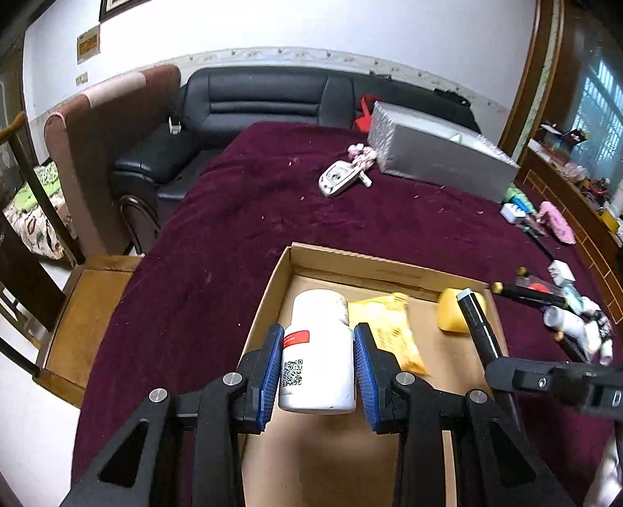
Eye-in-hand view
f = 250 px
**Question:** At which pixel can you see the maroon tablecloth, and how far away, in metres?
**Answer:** (242, 221), 0.272 m

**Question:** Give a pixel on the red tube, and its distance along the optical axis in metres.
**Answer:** There isn't a red tube in this view.

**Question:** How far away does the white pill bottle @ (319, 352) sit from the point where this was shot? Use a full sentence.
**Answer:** The distance between the camera and the white pill bottle @ (319, 352) comes out to 0.094 m.

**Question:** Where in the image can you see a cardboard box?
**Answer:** (397, 274)

